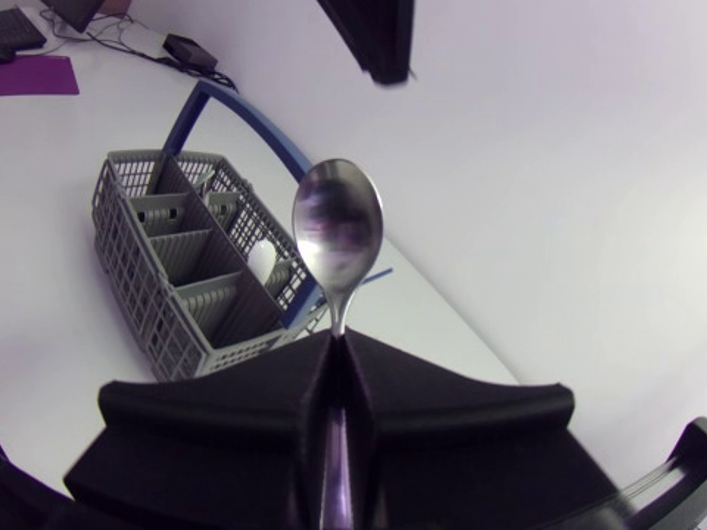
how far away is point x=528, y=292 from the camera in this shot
68.0 cm
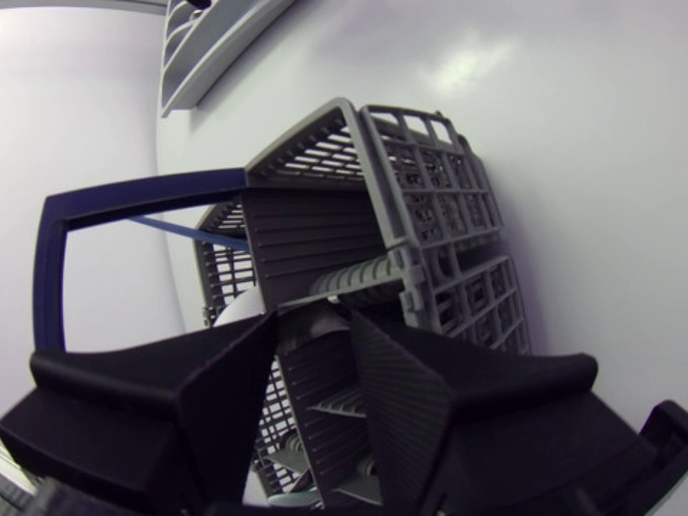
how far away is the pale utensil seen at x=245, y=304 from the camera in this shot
14.6 cm
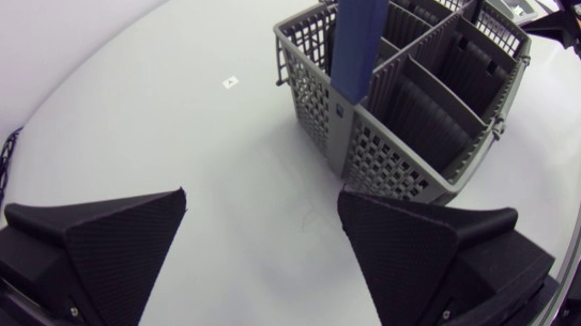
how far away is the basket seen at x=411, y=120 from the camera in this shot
16.3 cm
